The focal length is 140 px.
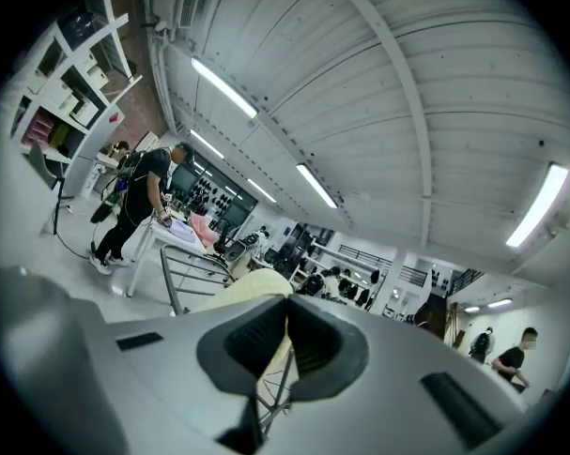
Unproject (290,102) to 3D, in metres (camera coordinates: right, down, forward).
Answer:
(0.060, -1.682, 1.530)

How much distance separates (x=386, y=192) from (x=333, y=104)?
159.8 cm

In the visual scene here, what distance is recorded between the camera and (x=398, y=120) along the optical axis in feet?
3.206

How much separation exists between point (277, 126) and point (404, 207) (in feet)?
8.455

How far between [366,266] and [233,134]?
4.307 meters

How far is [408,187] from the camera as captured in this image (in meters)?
1.612

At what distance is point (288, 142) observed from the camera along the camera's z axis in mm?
2202

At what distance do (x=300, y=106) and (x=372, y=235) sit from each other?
327.7 cm

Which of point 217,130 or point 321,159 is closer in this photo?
point 321,159

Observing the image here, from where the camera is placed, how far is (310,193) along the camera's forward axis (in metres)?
3.700

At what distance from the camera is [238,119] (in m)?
2.361

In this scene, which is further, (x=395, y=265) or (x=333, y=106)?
(x=395, y=265)

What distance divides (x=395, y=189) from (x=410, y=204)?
407 mm

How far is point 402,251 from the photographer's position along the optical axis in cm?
254.3

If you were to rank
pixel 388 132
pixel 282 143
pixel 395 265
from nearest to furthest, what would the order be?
pixel 388 132, pixel 282 143, pixel 395 265

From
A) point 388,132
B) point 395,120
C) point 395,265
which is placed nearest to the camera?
point 395,120

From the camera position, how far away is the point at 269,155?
3058mm

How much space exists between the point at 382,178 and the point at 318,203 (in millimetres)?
2169

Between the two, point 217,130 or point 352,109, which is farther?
point 217,130

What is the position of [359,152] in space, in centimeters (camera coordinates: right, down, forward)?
(102.9, -105.2, 168.6)

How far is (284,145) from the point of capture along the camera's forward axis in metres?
2.179

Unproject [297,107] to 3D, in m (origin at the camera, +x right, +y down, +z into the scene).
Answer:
(0.150, -1.624, 1.558)

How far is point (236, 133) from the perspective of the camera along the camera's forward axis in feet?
9.507
